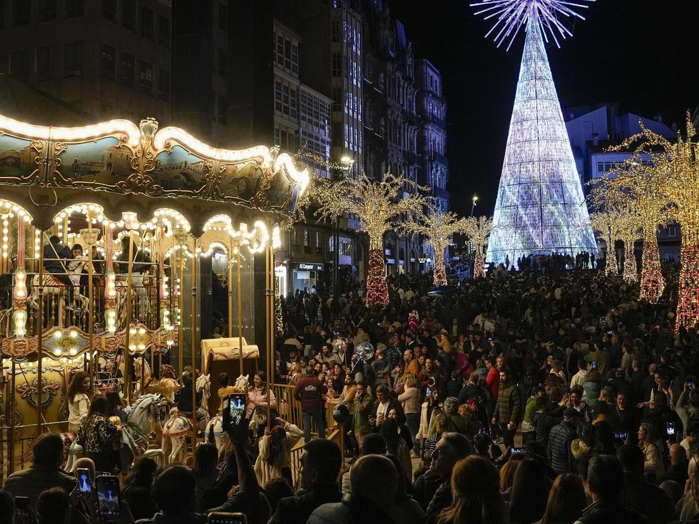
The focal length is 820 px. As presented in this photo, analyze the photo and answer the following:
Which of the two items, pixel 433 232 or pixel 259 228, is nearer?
pixel 259 228

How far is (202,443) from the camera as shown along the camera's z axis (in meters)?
6.47

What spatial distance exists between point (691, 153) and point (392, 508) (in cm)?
2151

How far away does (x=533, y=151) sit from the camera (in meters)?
53.0

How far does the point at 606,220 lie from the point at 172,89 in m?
42.4

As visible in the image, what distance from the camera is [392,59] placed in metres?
71.5

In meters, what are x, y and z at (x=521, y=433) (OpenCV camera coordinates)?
(2.59, 2.57, 12.38)

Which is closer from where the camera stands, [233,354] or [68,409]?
[68,409]

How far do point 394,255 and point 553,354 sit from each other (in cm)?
5366

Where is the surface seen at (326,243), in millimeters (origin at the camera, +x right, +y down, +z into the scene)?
(-1470, -1226, 52634)

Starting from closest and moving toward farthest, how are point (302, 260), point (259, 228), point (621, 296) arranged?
point (259, 228)
point (621, 296)
point (302, 260)

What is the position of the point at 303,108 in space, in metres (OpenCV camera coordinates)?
(-2.87, -9.69, 50.92)

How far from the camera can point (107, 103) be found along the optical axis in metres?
34.4

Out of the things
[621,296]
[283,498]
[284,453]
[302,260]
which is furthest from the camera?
[302,260]

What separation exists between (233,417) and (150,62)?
3522 centimetres

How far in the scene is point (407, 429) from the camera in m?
11.3

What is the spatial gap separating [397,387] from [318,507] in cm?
1133

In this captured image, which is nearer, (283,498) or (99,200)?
(283,498)

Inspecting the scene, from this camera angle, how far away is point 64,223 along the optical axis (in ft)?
52.9

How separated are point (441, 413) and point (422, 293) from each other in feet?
89.1

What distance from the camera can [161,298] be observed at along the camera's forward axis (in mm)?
15037

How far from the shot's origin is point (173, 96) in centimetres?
1937

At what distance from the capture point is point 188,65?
1930 cm
